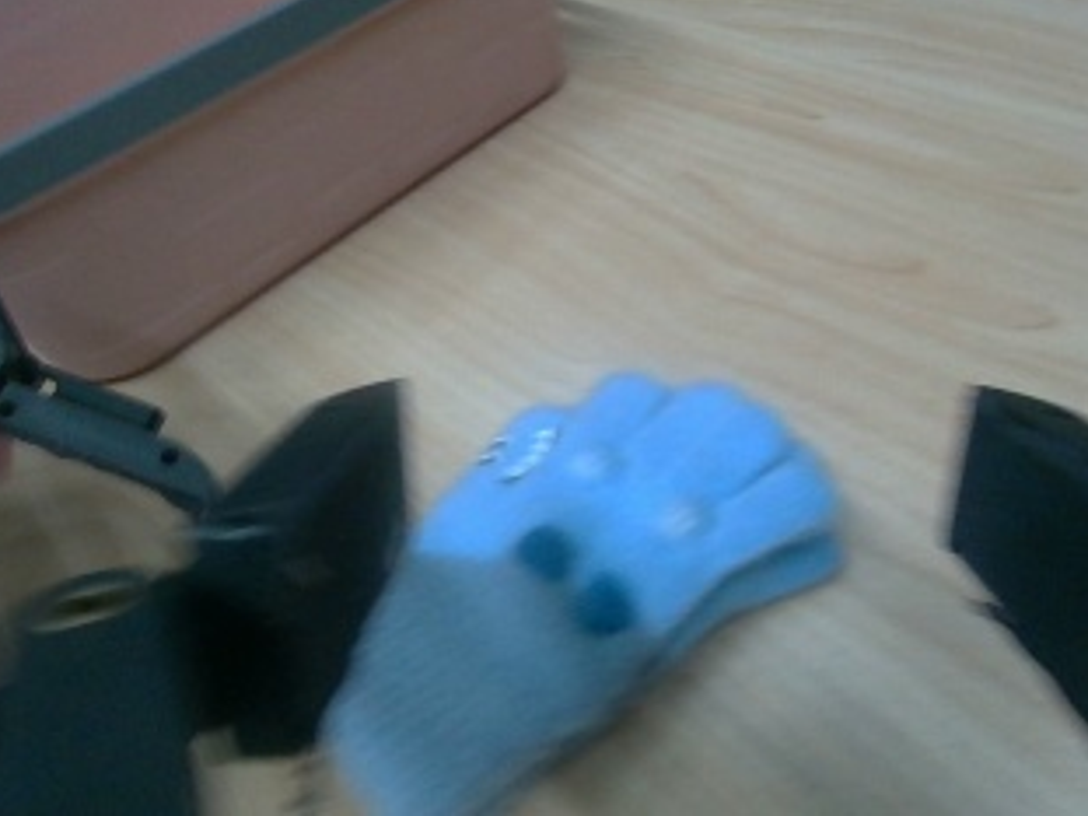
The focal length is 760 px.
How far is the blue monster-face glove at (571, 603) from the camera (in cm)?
19.8
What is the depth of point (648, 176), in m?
0.30
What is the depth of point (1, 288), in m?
0.23
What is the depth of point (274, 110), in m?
0.25
